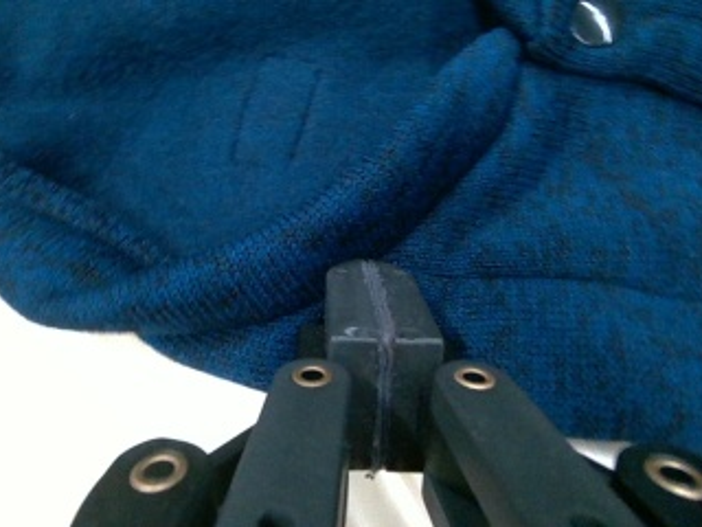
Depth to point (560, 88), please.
about 141 millimeters
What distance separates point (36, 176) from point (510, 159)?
about 118 millimeters
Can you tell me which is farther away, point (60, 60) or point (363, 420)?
point (60, 60)
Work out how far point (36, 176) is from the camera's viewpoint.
about 112 millimeters
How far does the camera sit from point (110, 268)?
about 101 millimeters
